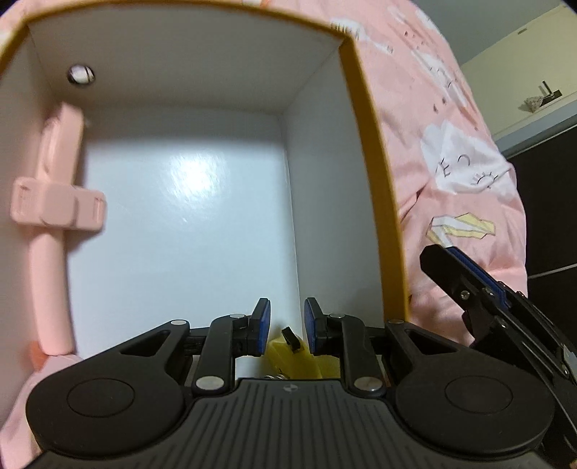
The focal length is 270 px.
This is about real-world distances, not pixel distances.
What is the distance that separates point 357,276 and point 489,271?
0.184 metres

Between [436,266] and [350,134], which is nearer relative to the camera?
[436,266]

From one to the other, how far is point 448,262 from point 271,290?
5.30 inches

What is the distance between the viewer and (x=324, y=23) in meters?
0.133

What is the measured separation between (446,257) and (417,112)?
25.3 cm

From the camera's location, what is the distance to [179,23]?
0.115m

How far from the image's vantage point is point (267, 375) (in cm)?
19.3

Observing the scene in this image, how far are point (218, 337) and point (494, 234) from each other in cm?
26.7

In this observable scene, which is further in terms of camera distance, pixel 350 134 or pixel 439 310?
pixel 439 310

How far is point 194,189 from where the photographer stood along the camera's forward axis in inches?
7.88

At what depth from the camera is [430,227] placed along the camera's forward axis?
0.228 m

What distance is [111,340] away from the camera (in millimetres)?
155

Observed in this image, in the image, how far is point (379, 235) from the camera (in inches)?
5.41

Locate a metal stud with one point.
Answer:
(81, 75)

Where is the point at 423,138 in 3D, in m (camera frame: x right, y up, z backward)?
(0.171, 0.129, -0.295)

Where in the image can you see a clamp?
(54, 224)

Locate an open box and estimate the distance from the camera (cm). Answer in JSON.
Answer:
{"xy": [375, 180], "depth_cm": 13.7}

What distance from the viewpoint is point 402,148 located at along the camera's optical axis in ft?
0.904

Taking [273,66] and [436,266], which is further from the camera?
[273,66]

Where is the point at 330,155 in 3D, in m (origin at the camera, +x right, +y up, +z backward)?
(0.028, 0.057, -0.176)
